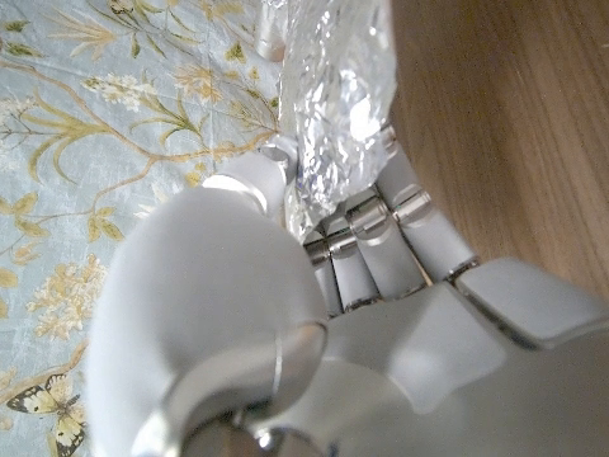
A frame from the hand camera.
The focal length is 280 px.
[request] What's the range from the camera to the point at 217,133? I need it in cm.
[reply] 59.1
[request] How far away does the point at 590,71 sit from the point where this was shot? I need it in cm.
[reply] 17.8
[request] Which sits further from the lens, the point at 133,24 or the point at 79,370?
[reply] point at 133,24
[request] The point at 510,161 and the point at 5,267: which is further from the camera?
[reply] point at 5,267
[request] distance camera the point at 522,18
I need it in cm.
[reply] 22.1
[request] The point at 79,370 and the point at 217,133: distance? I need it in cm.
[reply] 41.4
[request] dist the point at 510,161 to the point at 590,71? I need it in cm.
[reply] 6.8
